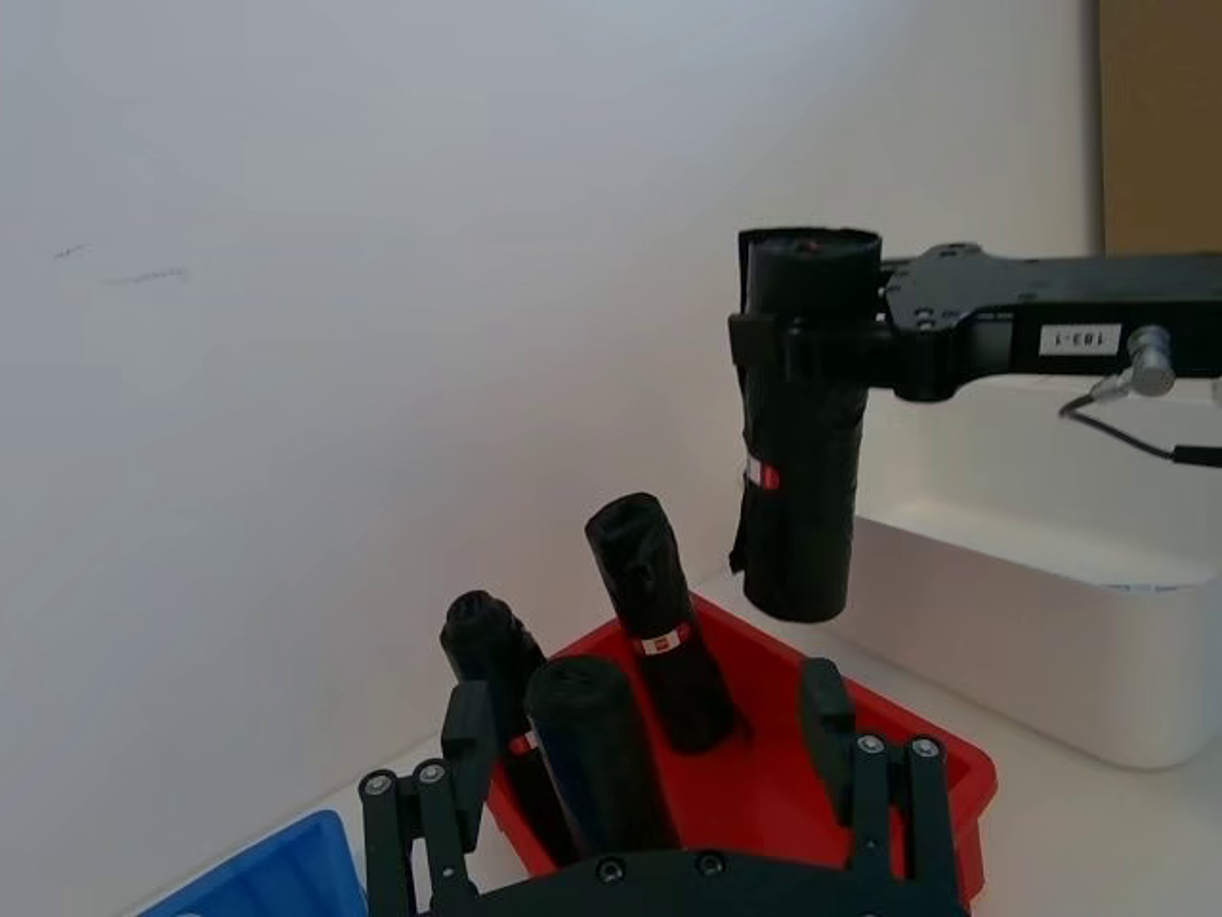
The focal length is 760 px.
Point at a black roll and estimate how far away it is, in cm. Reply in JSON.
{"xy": [631, 533], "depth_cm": 39.5}
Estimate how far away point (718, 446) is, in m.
0.62
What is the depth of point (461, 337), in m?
0.50
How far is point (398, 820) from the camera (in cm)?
14.8
